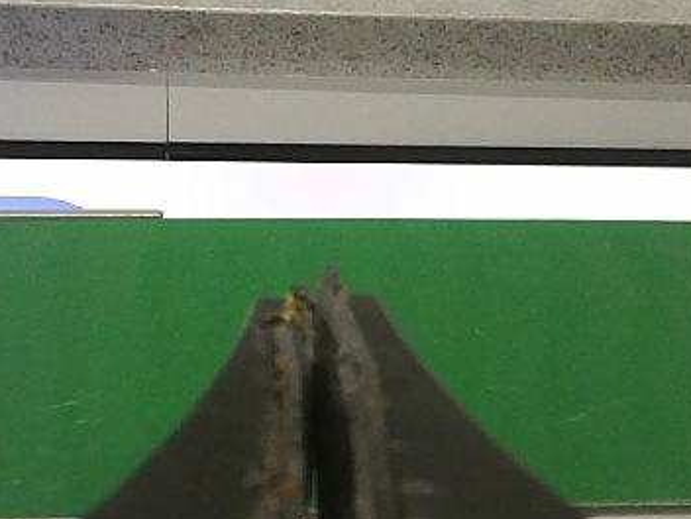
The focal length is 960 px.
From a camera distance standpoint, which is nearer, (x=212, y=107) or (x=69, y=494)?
(x=69, y=494)

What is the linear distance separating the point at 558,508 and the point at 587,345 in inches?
10.25

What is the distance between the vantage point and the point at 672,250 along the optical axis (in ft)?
1.249

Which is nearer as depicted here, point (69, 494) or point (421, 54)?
point (69, 494)

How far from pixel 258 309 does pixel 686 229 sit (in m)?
0.313

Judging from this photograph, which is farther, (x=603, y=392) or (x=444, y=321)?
(x=444, y=321)

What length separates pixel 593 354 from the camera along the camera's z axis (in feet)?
1.057

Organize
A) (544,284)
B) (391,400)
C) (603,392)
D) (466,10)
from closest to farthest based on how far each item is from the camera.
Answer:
(391,400), (603,392), (544,284), (466,10)

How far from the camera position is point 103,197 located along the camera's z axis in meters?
0.524

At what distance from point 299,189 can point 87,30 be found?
14.8cm

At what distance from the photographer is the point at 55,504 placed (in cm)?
25.3

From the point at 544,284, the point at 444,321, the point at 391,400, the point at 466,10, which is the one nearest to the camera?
the point at 391,400

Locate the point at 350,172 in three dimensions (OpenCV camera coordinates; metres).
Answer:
(0.003, -0.051, 0.565)

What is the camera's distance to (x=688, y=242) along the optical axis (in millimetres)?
386

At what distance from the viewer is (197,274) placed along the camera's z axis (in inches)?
13.61

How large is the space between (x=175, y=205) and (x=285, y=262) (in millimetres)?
183

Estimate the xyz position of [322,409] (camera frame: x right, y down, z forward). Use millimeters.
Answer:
(-3, 17, 115)

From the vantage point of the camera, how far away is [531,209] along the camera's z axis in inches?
21.14

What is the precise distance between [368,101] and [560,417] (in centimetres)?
31.0

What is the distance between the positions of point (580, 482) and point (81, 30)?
1.219 ft

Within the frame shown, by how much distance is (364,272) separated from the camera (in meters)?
0.355

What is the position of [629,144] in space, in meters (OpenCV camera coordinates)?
(0.175, -0.071, 0.600)

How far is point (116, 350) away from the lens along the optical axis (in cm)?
30.7
